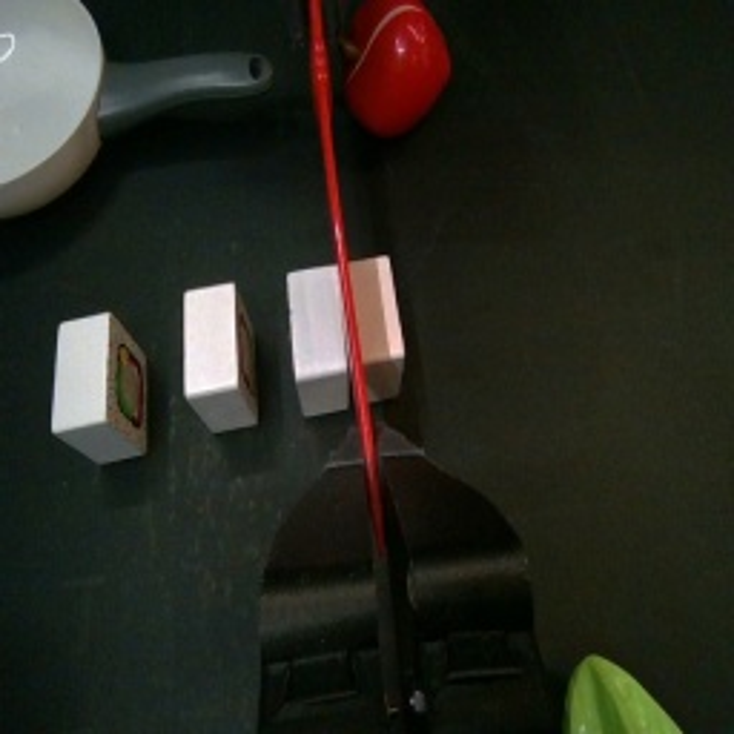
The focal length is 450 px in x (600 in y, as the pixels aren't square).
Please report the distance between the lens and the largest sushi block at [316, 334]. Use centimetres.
Somewhere near 18.1 centimetres.

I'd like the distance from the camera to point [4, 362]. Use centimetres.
Looks like 22.1 centimetres.

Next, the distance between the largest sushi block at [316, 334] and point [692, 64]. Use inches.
Somewhere around 11.0 inches.

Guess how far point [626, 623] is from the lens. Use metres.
Maybe 0.184 metres.

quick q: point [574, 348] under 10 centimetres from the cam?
no

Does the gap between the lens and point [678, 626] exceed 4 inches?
yes

